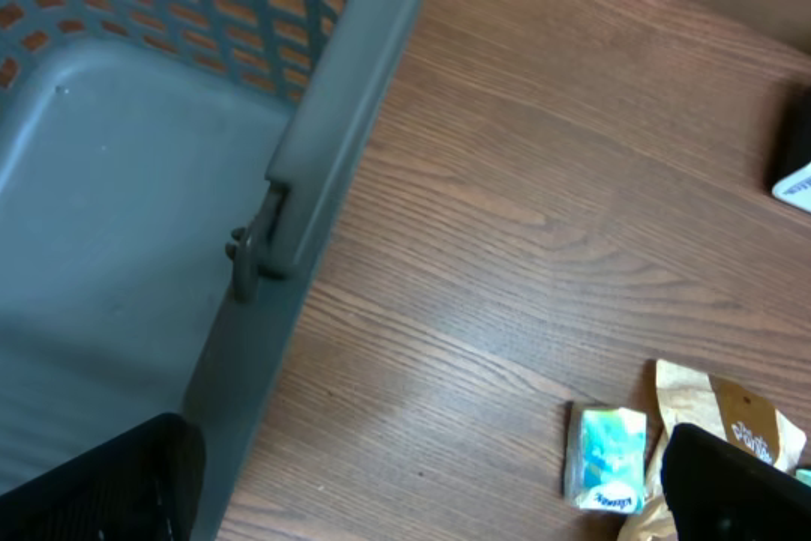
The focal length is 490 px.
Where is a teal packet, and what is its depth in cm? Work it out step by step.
Position in the image: (609, 430)
Opposite edges: (602, 510), (610, 409)
Size in pixels = √((610 - 602)² + (510 - 409)²) = 101 px
Physical size ≈ 7.2 cm
Depth = focal length · physical size / size in pixels = 490 · 7.2 / 101 = 34.9 cm
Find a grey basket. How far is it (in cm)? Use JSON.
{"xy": [161, 119], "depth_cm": 35.0}
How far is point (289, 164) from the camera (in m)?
0.106
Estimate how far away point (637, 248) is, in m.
0.411
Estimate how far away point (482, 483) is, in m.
0.371
